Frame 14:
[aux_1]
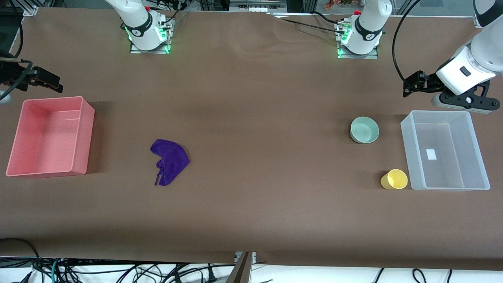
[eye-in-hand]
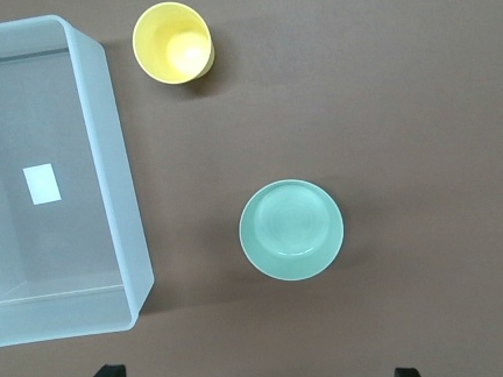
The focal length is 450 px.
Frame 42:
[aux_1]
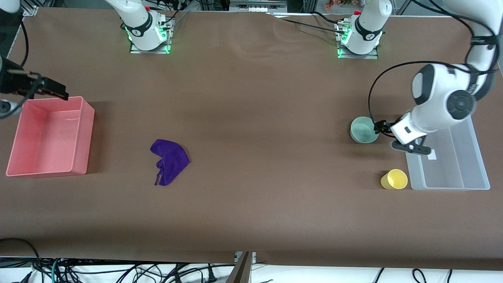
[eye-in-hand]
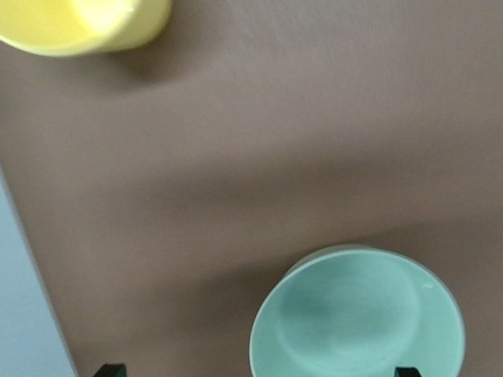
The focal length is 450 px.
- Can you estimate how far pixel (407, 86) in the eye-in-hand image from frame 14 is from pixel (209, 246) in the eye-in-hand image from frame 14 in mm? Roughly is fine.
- 308 millimeters
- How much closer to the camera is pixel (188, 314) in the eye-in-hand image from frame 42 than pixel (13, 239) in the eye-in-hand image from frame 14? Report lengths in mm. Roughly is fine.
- 294 millimeters
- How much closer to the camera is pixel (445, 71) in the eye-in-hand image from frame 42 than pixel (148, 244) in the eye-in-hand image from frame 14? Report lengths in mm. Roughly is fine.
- 325 millimeters
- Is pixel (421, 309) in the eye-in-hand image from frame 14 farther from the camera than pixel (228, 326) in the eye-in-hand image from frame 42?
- Yes
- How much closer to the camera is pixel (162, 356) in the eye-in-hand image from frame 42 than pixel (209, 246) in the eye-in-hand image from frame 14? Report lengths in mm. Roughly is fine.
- 269 millimeters
